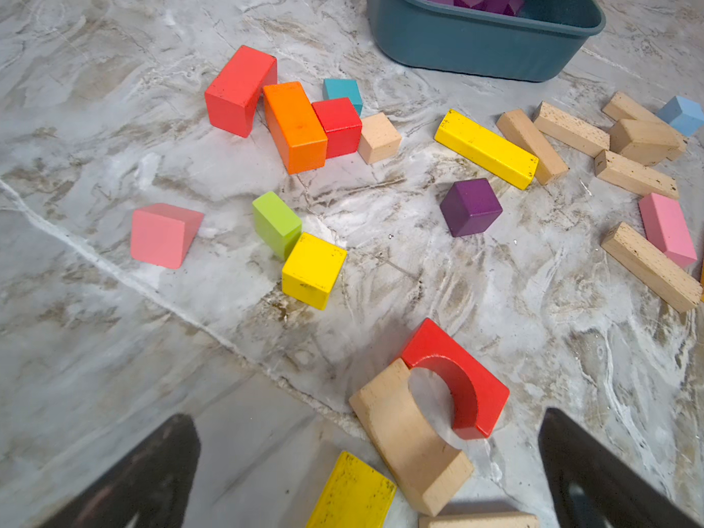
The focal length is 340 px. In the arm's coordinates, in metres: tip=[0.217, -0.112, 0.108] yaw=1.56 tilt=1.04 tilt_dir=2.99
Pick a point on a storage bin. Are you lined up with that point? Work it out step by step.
Storage bin: pixel (468, 45)
Spot straight below the gripper: (325, 443)
Gap right in the picture ≈ 0.115 m
Gap up in the picture ≈ 0.311 m
Picture right, in the arm's axes = (cos(yaw), sin(yaw)) = (cos(1.56), sin(1.56)) = (0.011, 1.000)
Picture up, in the arm's axes = (-sin(yaw), cos(yaw)) = (-1.000, 0.011)
Move = gap right * picture right + gap up * picture up = 0.115 * (0.011, 1.000) + 0.311 * (-1.000, 0.011) = (-0.310, 0.118) m
Target = tip + move = (0.217, -0.112) + (-0.310, 0.118) = (-0.093, 0.006) m
Distance to move = sqrt((-0.310)^2 + 0.118^2) = 0.332 m
Lined up (within 0.02 m)? 0.332 >= 0.02, so no
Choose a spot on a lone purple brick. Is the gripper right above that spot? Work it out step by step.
Lone purple brick: pixel (470, 207)
Spot straight below the gripper: (325, 443)
Gap right in the picture ≈ 0.090 m
Gap up in the picture ≈ 0.133 m
Picture right, in the arm's axes = (cos(yaw), sin(yaw)) = (cos(1.56), sin(1.56)) = (0.011, 1.000)
Picture up, in the arm's axes = (-sin(yaw), cos(yaw)) = (-1.000, 0.011)
Move = gap right * picture right + gap up * picture up = 0.090 * (0.011, 1.000) + 0.133 * (-1.000, 0.011) = (-0.132, 0.091) m
Target = tip + move = (0.217, -0.112) + (-0.132, 0.091) = (0.085, -0.021) m
Distance to move = sqrt((-0.132)^2 + 0.091^2) = 0.160 m
Lined up (within 0.02 m)? 0.160 >= 0.02, so no
